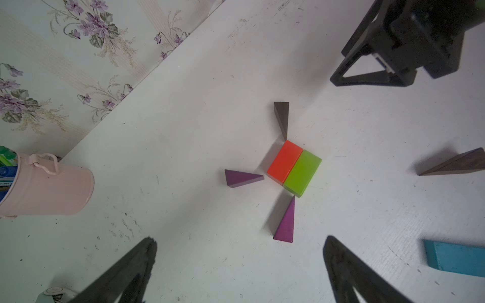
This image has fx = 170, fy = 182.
Tell me the gap between the fingertips and the purple wedge at (286, 223). Give it in millimetres. A rough figure will do. Don't use digits.
one hundred fifty-nine millimetres
